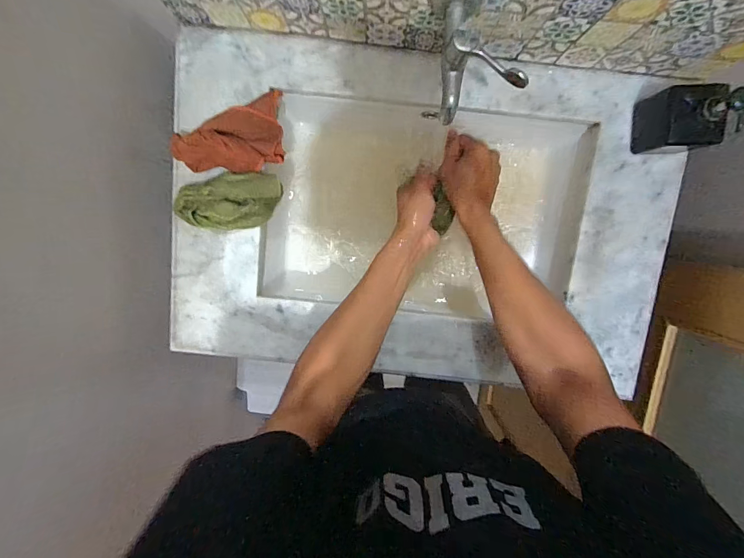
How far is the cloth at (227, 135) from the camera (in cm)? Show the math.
Endpoints: (171, 151), (281, 102)
True size ≈ 15.8 cm
Size in the image = √((281 − 171)² + (151 − 102)²) = 120 px
Focal length ≈ 370 px
Distance from the camera = focal length × true size ÷ size in the image = 370 × 15.8 ÷ 120 = 48.7 cm
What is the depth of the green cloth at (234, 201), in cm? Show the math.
Endpoints: (174, 199), (281, 199)
True size ≈ 14.6 cm
Size in the image = 281 − 174 = 107 px
Distance from the camera = focal length × true size ÷ size in the image = 370 × 14.6 ÷ 107 = 50.5 cm
